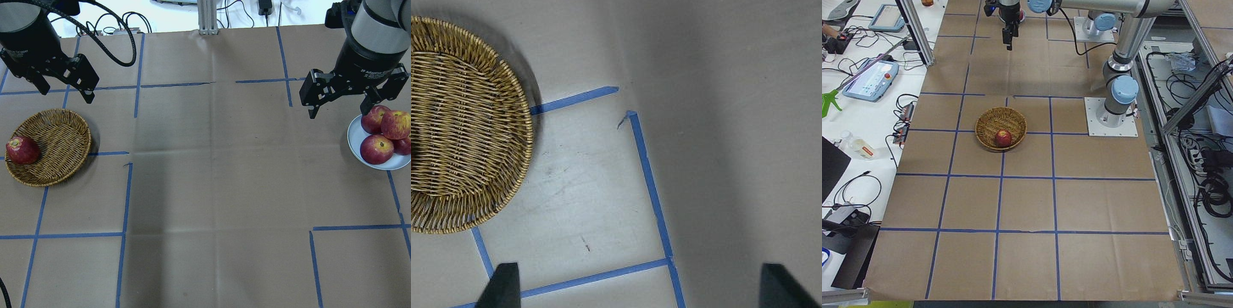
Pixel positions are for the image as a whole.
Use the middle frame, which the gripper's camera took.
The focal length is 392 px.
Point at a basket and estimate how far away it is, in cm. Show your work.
Pixel: (436, 69)
Edge pixels: (429, 18), (429, 233)
Size in the image = 233 − 18 = 215 px
Real size ≈ 25.0 cm
Depth = focal length × real size / size in the image = 392 × 25.0 / 215 = 45.6 cm
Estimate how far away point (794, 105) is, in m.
0.465
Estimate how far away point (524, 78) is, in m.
0.463
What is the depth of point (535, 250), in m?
0.509
